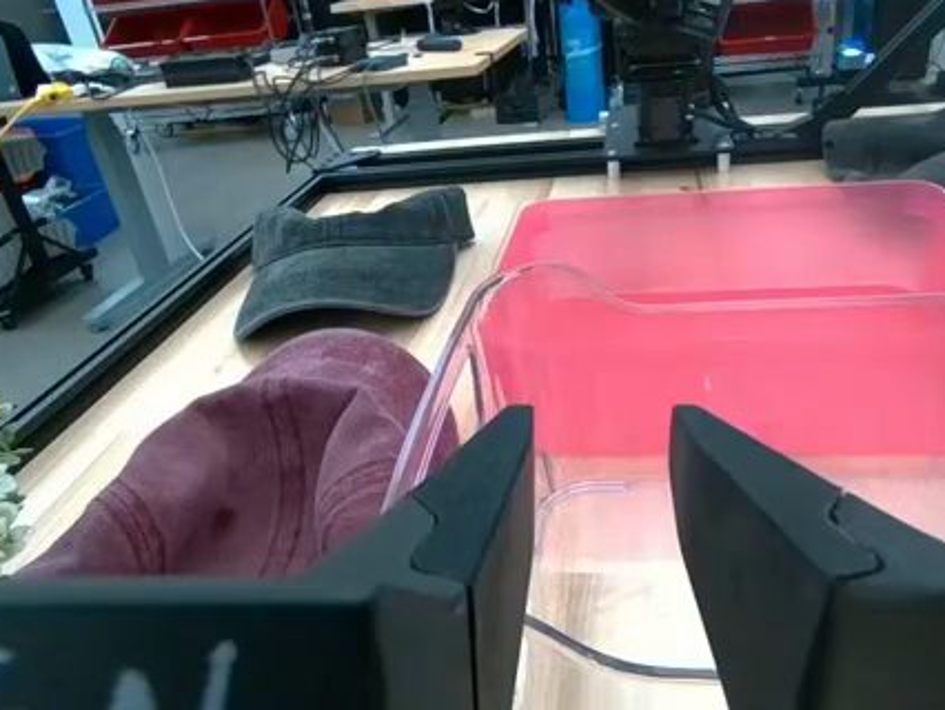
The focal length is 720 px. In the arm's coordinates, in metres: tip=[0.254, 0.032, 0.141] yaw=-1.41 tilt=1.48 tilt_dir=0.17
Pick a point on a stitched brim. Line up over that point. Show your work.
Stitched brim: at (389, 280)
Going straight down, the gripper lands: below the image
Offset right in the image ≈ -0.128 m
Offset up in the image ≈ 0.371 m
Image right, in the arm's axes = (cos(yaw), sin(yaw)) = (cos(-1.41), sin(-1.41)) = (0.160, -0.987)
Image up, in the arm's axes = (-sin(yaw), cos(yaw)) = (0.987, 0.160)
Move = offset right * image right + offset up * image up = -0.128 * (0.160, -0.987) + 0.371 * (0.987, 0.160) = (0.346, 0.186) m
Goal = tip + move = (0.254, 0.032) + (0.346, 0.186) = (0.600, 0.218) m
Distance to move = sqrt(0.346^2 + 0.186^2) = 0.393 m
Already lined up (within 0.02 m)? 0.393 >= 0.02, so no
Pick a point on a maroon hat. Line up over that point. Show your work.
Maroon hat: at (247, 491)
Going straight down, the gripper lands: below the image
Offset right in the image ≈ -0.147 m
Offset up in the image ≈ 0.151 m
Image right, in the arm's axes = (cos(yaw), sin(yaw)) = (cos(-1.41), sin(-1.41)) = (0.160, -0.987)
Image up, in the arm's axes = (-sin(yaw), cos(yaw)) = (0.987, 0.160)
Move = offset right * image right + offset up * image up = -0.147 * (0.160, -0.987) + 0.151 * (0.987, 0.160) = (0.126, 0.169) m
Goal = tip + move = (0.254, 0.032) + (0.126, 0.169) = (0.380, 0.201) m
Distance to move = sqrt(0.126^2 + 0.169^2) = 0.211 m
Already lined up (within 0.02 m)? 0.211 >= 0.02, so no
